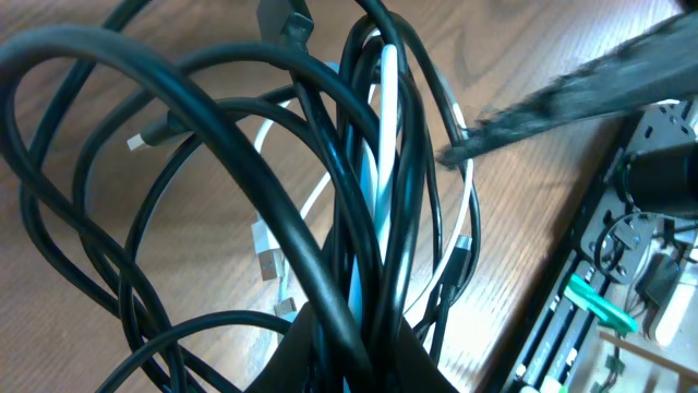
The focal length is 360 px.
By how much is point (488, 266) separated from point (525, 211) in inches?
2.73

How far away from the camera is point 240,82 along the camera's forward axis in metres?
0.29

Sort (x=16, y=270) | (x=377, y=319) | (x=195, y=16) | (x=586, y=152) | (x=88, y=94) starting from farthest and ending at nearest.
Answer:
(x=586, y=152) → (x=195, y=16) → (x=88, y=94) → (x=16, y=270) → (x=377, y=319)

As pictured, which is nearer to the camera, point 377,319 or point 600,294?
point 377,319

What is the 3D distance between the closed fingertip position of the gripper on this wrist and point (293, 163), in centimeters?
21.7

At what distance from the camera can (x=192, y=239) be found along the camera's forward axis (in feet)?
0.89

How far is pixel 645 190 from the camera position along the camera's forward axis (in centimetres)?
32.5

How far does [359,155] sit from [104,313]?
25.9 cm

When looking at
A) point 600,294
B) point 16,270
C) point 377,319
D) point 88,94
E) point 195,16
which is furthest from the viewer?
point 600,294

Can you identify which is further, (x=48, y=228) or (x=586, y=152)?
(x=586, y=152)

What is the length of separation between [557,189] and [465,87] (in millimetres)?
141

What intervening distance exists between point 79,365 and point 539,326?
1.186 feet

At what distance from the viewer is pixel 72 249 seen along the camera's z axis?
249 mm

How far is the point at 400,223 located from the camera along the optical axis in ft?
0.24

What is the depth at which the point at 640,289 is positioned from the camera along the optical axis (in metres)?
0.36

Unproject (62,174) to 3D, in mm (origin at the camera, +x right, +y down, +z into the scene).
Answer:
(-210, -17, 254)

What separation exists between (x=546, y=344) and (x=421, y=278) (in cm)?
12.7

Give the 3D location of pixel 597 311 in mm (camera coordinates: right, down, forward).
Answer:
(225, 105, 321)

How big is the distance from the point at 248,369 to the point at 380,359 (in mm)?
234

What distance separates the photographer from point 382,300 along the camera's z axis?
73 mm

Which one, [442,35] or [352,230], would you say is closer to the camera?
[352,230]

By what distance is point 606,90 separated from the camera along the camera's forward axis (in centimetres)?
7.7

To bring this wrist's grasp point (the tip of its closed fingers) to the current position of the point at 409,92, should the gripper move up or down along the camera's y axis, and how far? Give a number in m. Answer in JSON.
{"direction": "up", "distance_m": 0.059}

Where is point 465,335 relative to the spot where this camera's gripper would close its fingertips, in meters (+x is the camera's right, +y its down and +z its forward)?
(0.102, 0.090, 0.219)

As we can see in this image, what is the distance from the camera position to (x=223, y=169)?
28.2cm

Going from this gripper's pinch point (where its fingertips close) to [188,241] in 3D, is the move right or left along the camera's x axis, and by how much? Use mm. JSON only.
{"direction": "left", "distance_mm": 124}

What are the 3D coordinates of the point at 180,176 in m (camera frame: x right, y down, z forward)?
(-0.133, -0.016, 0.274)
